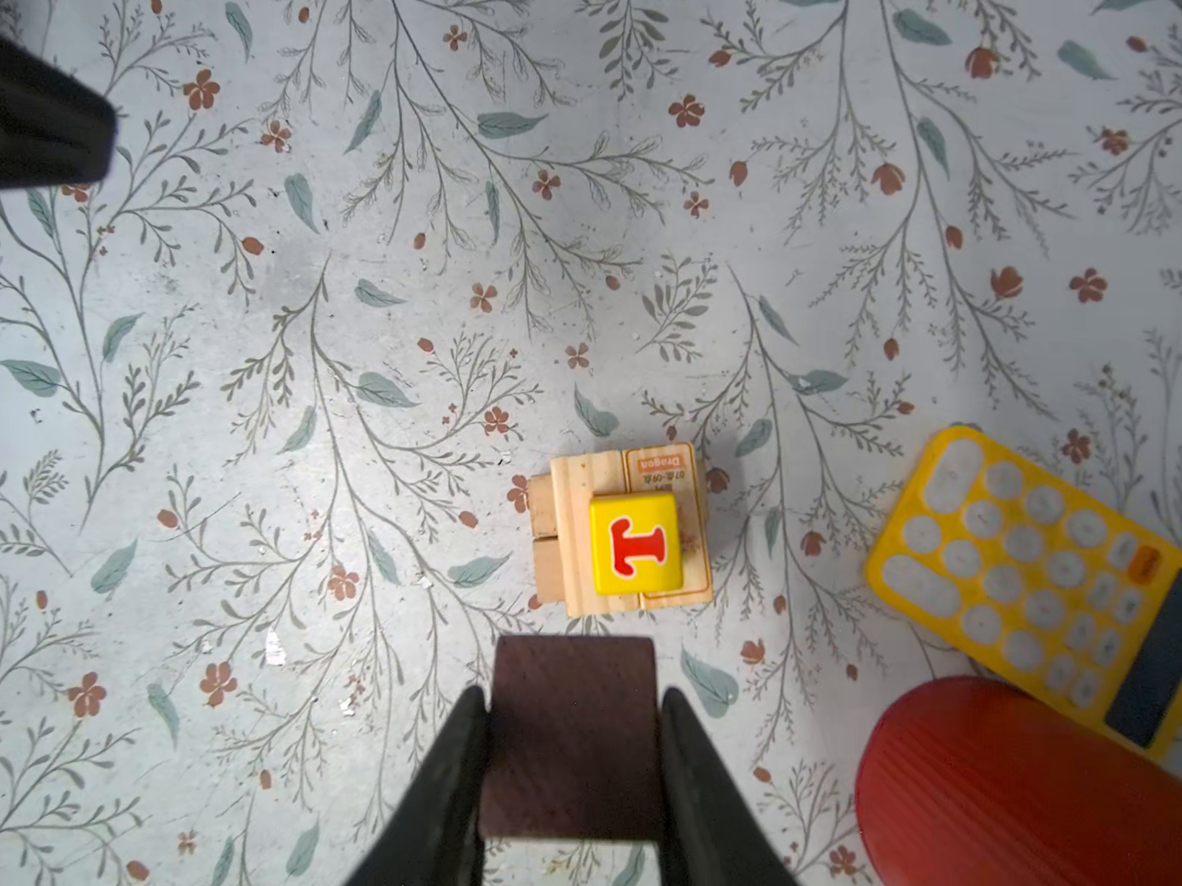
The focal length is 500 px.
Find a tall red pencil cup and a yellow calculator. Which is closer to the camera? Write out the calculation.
Tall red pencil cup: at (1042, 791), depth: about 16.5 cm
Yellow calculator: at (1049, 592), depth: about 22.1 cm
Compare the depths: 16.5 < 22.1
Answer: tall red pencil cup
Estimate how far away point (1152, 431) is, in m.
0.239
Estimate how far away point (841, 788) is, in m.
0.231
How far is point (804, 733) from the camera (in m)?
0.233
